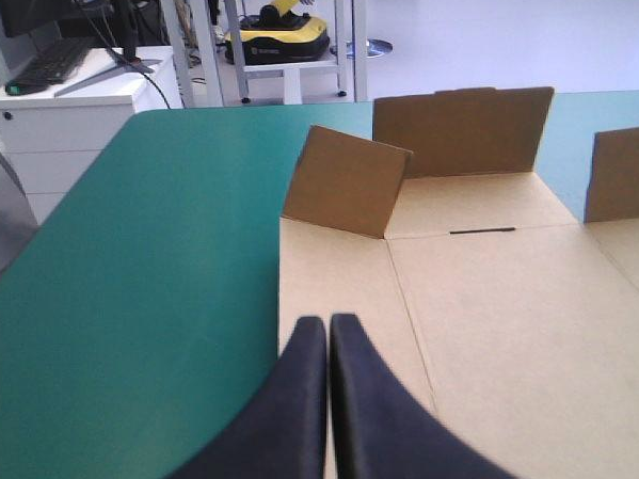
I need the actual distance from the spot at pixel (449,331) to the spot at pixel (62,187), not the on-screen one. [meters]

1.684 meters.

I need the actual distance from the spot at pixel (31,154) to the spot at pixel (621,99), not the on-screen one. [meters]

1.644 meters.

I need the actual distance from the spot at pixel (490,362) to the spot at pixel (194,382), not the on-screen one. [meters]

0.186 meters.

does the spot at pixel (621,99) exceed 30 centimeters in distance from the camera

Yes.

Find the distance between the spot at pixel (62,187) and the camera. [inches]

68.5 inches.

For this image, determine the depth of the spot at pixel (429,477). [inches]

2.4 inches.

